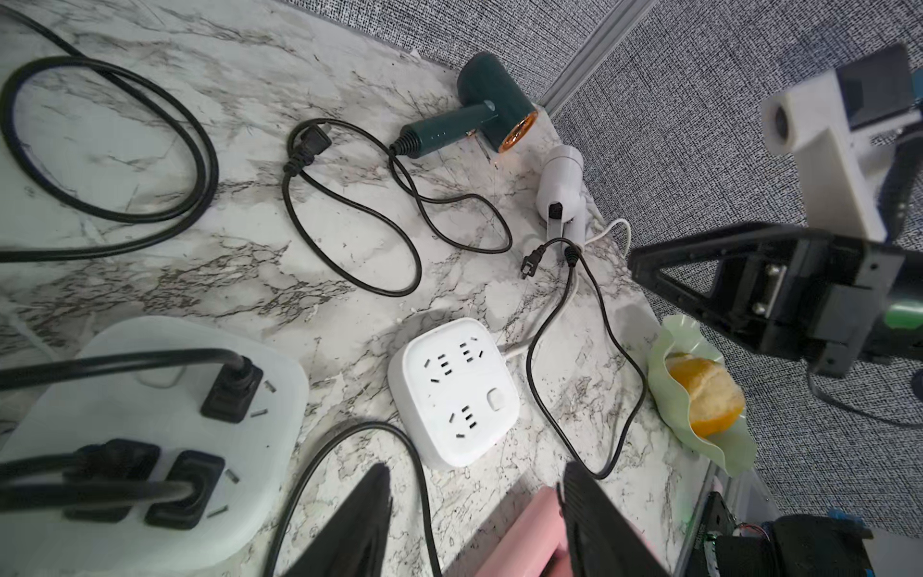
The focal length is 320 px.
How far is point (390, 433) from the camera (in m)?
0.232
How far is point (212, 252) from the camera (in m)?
0.208
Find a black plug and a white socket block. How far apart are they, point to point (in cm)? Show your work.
Black plug: at (315, 143), depth ≈ 26.7 cm
White socket block: at (450, 381), depth ≈ 24.5 cm
Offset in the image plane ≈ 21.2 cm
Depth offset = 26.7 − 24.5 = 2.2 cm
Total distance = √(offset in the image plane² + depth offset²) = √(21.2² + 2.2²) = 21.3 cm
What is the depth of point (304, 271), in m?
0.240
